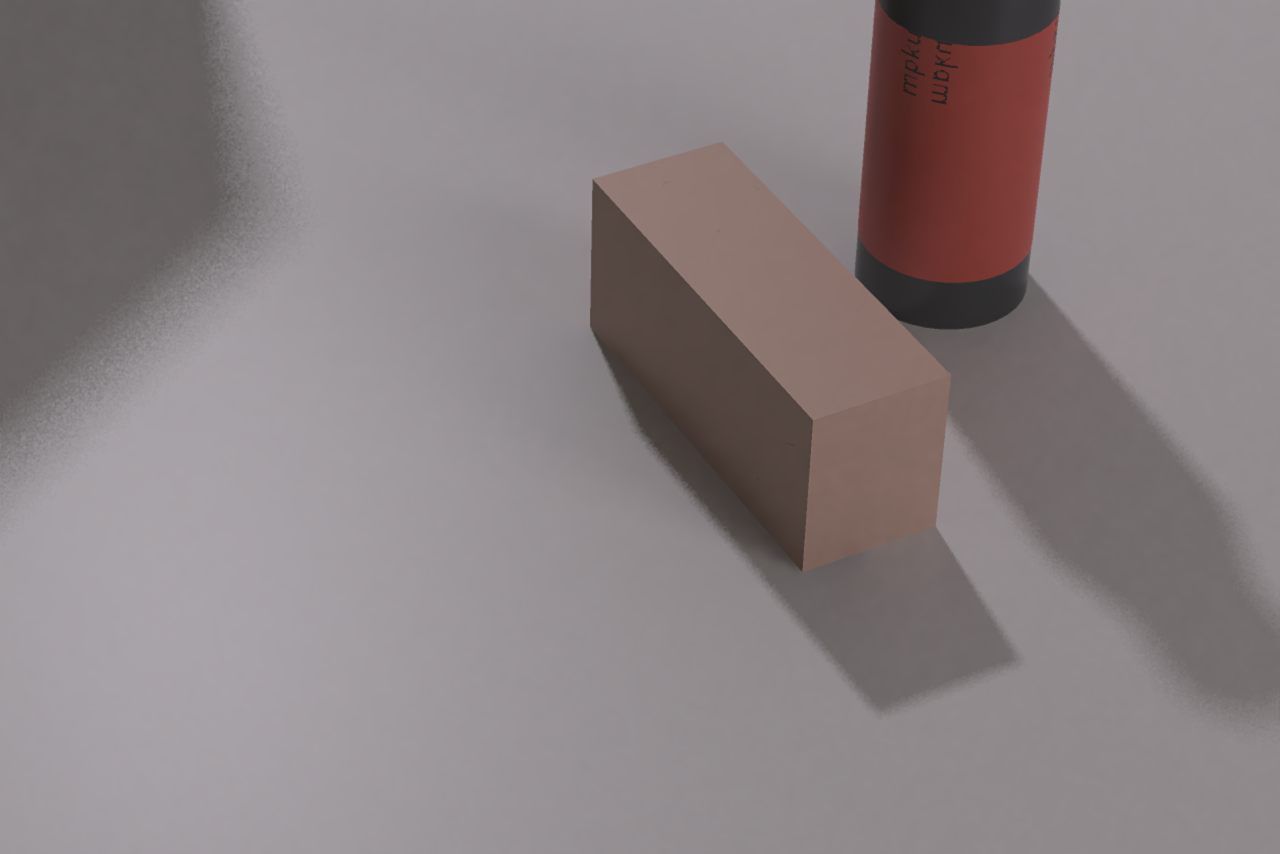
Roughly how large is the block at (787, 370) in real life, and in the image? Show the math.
Actual span ~ 11.9 cm
Edge pixels: (616, 172), (924, 529)
Apparent span = sqrt((924 - 616)**2 + (529 - 172)**2) = 472 px
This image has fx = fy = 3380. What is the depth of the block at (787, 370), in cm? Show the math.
Distance from the camera = focal length * actual span / apparent span = 3380 * 11.9 / 472 = 85.2 cm
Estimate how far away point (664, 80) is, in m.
0.954
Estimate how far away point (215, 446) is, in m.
0.823
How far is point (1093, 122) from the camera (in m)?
0.942
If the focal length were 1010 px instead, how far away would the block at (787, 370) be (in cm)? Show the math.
Distance from the camera = focal length * actual span / apparent span = 1010 * 11.9 / 472 = 25.5 cm
